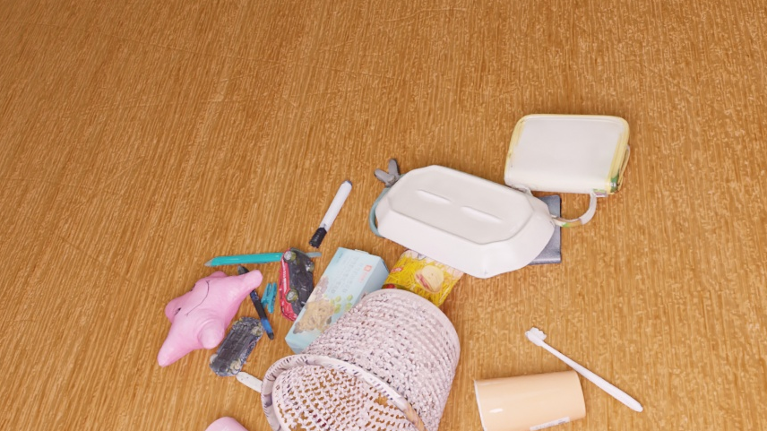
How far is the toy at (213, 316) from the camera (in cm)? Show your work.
Edges: (157, 356), (262, 277)
True size ~ 20.1 cm
Apparent size = sqrt((262 - 157)**2 + (356 - 277)**2) = 131 px
Focal length ~ 820 px
Depth = focal length * true size / apparent size = 820 * 20.1 / 131 = 125.8 cm
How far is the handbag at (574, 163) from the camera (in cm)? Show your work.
Edges: (504, 170), (624, 170)
True size ~ 17.2 cm
Apparent size = 624 - 504 = 120 px
Depth = focal length * true size / apparent size = 820 * 17.2 / 120 = 117.5 cm
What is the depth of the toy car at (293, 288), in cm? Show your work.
Edges: (294, 247), (292, 321)
True size ~ 11.1 cm
Apparent size = sqrt((294 - 292)**2 + (321 - 247)**2) = 74 px
Depth = focal length * true size / apparent size = 820 * 11.1 / 74 = 123.0 cm
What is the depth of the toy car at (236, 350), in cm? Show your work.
Edges: (256, 318), (218, 375)
True size ~ 10.2 cm
Apparent size = sqrt((256 - 218)**2 + (375 - 318)**2) = 69 px
Depth = focal length * true size / apparent size = 820 * 10.2 / 69 = 121.2 cm
